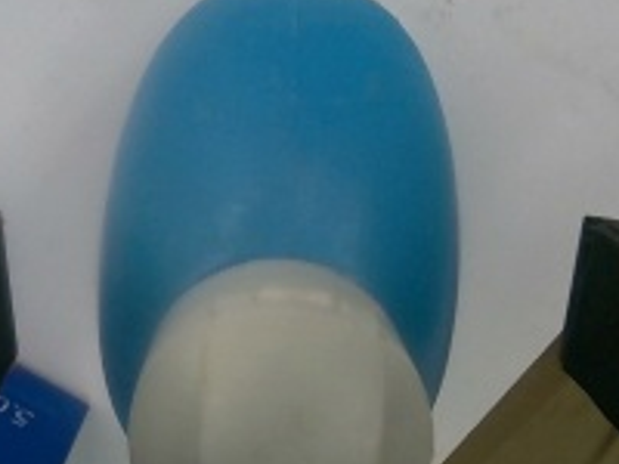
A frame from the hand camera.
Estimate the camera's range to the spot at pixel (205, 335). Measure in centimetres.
Approximately 6.7 cm.
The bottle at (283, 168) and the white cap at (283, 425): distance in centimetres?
Approximately 3.1 cm.
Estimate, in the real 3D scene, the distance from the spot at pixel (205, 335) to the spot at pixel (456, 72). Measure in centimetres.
Approximately 20.1 cm.
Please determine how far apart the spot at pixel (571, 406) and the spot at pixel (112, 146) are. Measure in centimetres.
Approximately 31.6 cm.
